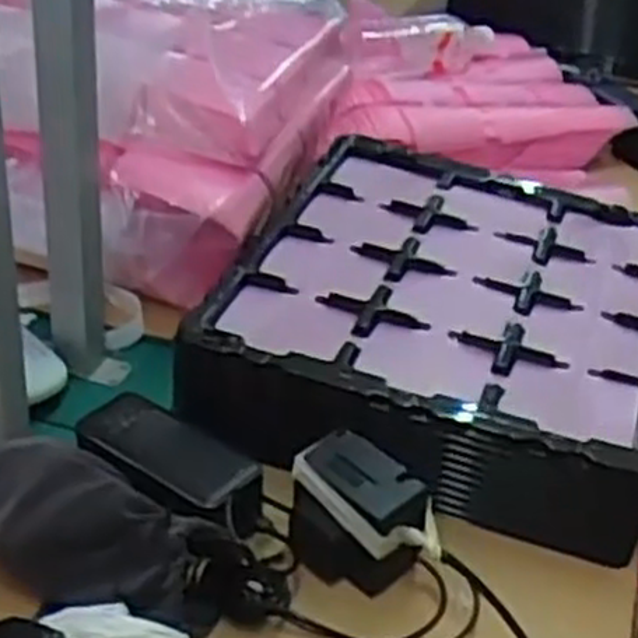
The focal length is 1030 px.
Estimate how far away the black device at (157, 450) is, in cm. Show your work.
Edges: (94, 409), (239, 489)
Real size ≈ 11.1 cm
Size in pixels = √((239 - 94)² + (489 - 409)²) = 166 px
Depth = focal length · real size / size in pixels = 1030 · 11.1 / 166 = 68.9 cm
